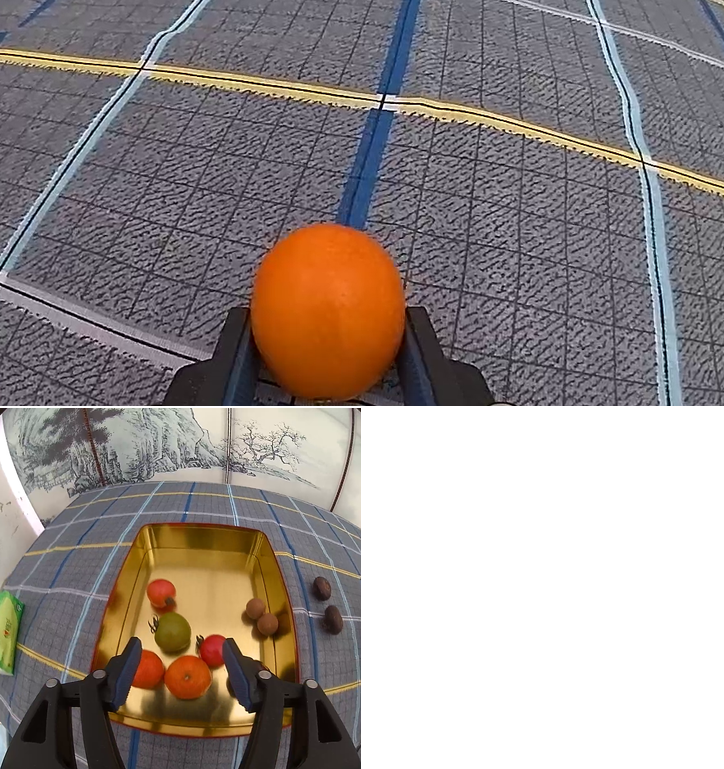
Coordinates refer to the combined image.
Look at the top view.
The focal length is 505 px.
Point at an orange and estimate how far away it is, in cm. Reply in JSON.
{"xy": [326, 310], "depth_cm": 9.9}
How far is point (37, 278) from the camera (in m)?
0.138
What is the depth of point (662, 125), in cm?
18.0
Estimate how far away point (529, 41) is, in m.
0.215
